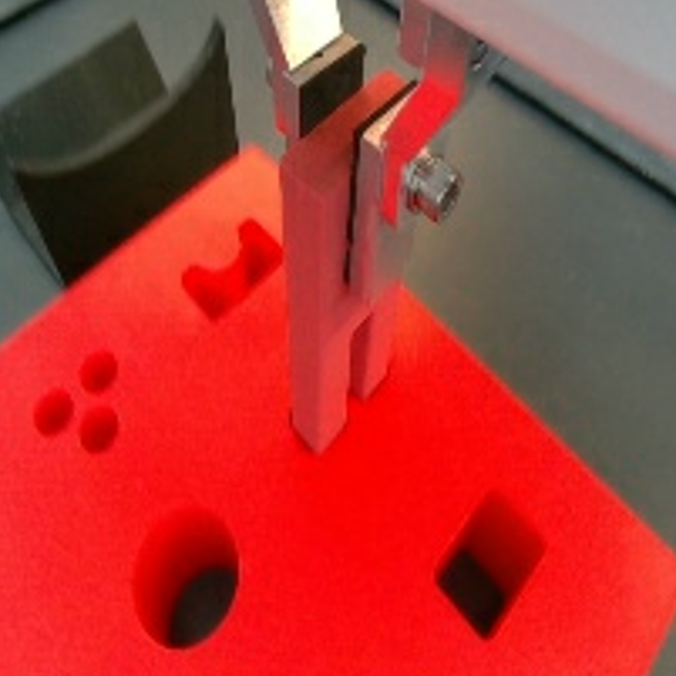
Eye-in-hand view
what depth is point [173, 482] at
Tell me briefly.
In camera coordinates, point [173, 482] has a depth of 18.6 cm.
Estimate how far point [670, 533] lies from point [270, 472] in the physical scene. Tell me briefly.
The estimated distance from point [670, 533] to point [270, 472] is 17.8 cm.
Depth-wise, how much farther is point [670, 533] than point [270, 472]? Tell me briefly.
The depth of point [670, 533] exceeds that of point [270, 472] by 4.6 cm.
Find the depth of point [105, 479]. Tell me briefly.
From the viewpoint of this photo, point [105, 479] is 18.6 cm away.
